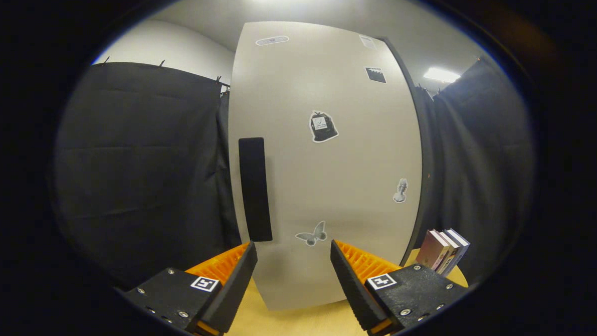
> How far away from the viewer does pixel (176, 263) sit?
578mm
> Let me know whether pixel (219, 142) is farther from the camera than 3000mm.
no
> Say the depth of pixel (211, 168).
956mm
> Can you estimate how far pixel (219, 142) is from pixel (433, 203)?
1544mm
